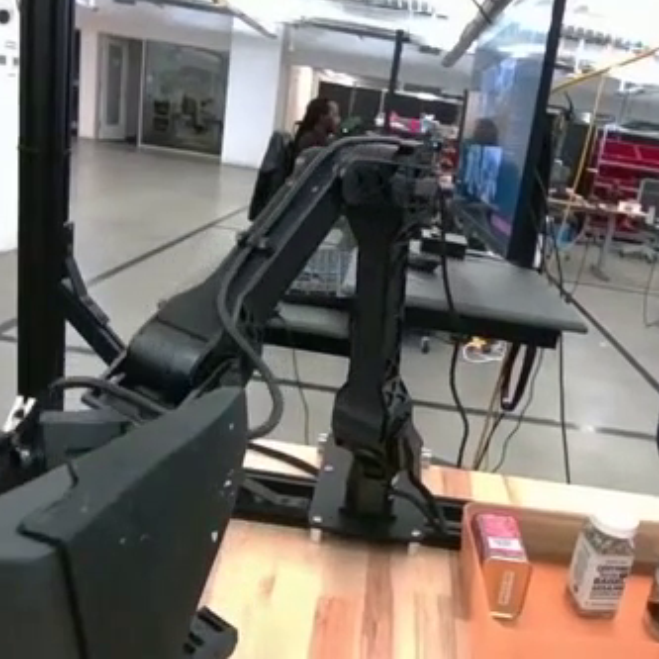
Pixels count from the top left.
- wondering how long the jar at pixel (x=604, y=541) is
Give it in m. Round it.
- roughly 0.11 metres
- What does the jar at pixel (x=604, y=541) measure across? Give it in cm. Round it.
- roughly 6 centimetres
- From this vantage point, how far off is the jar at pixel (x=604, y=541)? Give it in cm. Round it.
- roughly 61 centimetres
